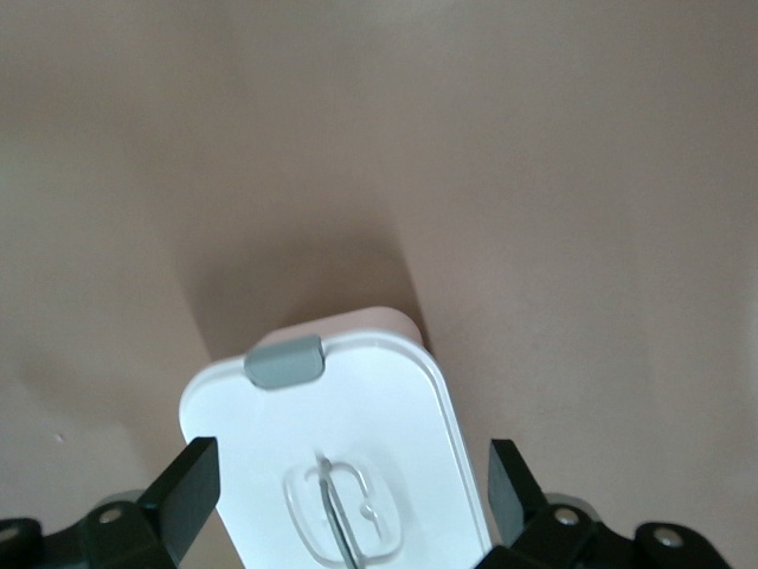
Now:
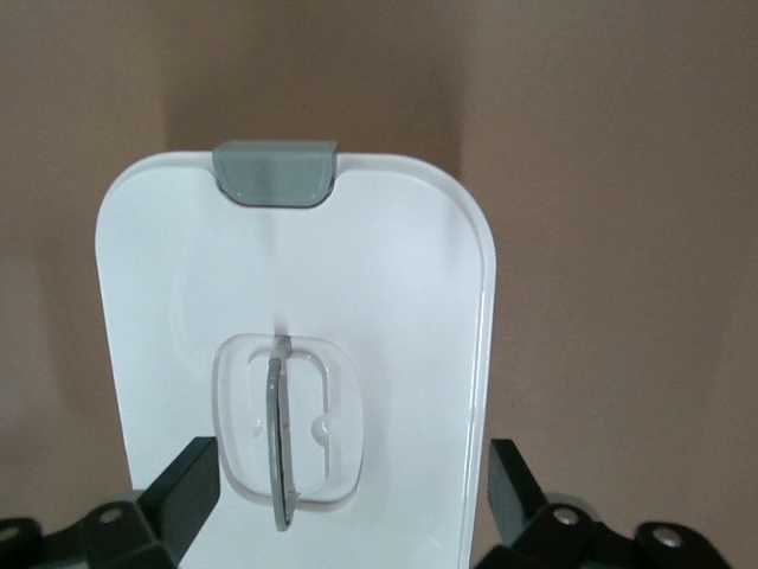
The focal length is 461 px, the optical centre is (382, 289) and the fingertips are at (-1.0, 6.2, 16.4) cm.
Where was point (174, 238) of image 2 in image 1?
[235, 420]
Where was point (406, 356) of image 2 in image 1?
[406, 451]
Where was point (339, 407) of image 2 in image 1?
[374, 492]
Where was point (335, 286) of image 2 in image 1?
[346, 421]
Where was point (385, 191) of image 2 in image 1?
[358, 359]
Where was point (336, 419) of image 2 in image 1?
[375, 500]
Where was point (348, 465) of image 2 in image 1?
[393, 527]
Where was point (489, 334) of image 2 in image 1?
[455, 423]
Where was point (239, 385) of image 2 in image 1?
[304, 497]
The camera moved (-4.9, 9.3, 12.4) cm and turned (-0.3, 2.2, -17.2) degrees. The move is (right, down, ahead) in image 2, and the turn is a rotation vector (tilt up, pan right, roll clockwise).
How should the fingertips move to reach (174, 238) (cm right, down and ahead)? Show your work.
In image 1: (235, 420)
Lens distortion: small
Corrected for the turn = (235, 420) rotated by (0.3, -2.2, 17.2) degrees = (183, 367)
Disparity in y = 367 − 238 = 129 px
Pixels from centre = 367 − 289 = 78 px
Depth = (focal length × move down − pixels from centre × move ahead) ÷ disparity = (461 × 9.3 − 78 × 12.4) ÷ 129 = (4287.3 − 967.2) ÷ 129 = 3320.1 ÷ 129 = 25.7 cm
Right of the camera = (x − centre x) × depth ÷ focal length = (174 − 382) × 25.7 ÷ 461 = -11.6 cm
Down from the camera = (y − centre y) × depth ÷ focal length = (238 − 289) × 25.7 ÷ 461 = -2.8 cm
Offset = (right, down, depth) − fingertips = (-11.6, -2.8, 25.7) − (-1.0, 6.2, 16.4) = (-10.6, -9.0, 9.3) cm
Would closing now pinch that exact spot? no
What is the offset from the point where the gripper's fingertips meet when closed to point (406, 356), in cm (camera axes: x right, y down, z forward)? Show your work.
In image 1: (406, 451)
Lens distortion: small
Corrected for the turn = (406, 451) rotated by (0.3, -2.2, 17.2) degrees = (340, 446)
Disparity in y = 446 − 356 = 90 px
Pixels from centre = 446 − 289 = 157 px
Depth = (focal length × move down − pixels from centre × move ahead) ÷ disparity = (461 × 9.3 − 157 × 12.4) ÷ 90 = (4287.3 − 1946.8) ÷ 90 = 2340.5 ÷ 90 = 26.0 cm
Right of the camera = (x − centre x) × depth ÷ focal length = (406 − 382) × 26.0 ÷ 461 = 1.4 cm
Down from the camera = (y − centre y) × depth ÷ focal length = (356 − 289) × 26.0 ÷ 461 = 3.8 cm
Offset = (right, down, depth) − fingertips = (1.4, 3.8, 26.0) − (-1.0, 6.2, 16.4) = (2.4, -2.4, 9.6) cm
Would closing now pinch that exact spot? no
